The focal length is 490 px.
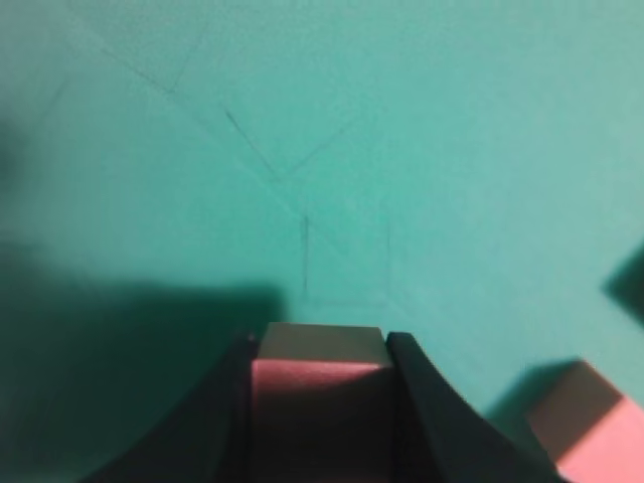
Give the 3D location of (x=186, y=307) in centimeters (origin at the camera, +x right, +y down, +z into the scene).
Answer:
(-5.0, 3.0, 17.9)

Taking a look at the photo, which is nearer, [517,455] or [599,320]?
[517,455]

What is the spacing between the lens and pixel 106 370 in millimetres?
184

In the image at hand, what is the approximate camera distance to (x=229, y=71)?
0.551 feet

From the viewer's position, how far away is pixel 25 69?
0.564ft

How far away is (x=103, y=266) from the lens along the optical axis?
17.8 centimetres

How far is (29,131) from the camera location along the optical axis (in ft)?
0.572

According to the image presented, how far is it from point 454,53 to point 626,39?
0.056m

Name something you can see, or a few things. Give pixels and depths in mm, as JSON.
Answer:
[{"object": "cube", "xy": [322, 387], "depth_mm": 98}]

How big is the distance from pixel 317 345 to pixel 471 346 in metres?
0.090

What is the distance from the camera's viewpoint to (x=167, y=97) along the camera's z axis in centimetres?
17.0

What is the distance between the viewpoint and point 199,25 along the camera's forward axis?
167 mm

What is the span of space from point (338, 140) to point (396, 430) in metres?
0.105

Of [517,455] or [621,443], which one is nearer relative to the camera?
[517,455]

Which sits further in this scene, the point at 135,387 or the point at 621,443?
the point at 135,387

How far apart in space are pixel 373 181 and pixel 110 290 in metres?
0.102

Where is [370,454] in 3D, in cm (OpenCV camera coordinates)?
(0.9, 4.6, 9.9)

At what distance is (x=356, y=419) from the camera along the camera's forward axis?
0.323ft
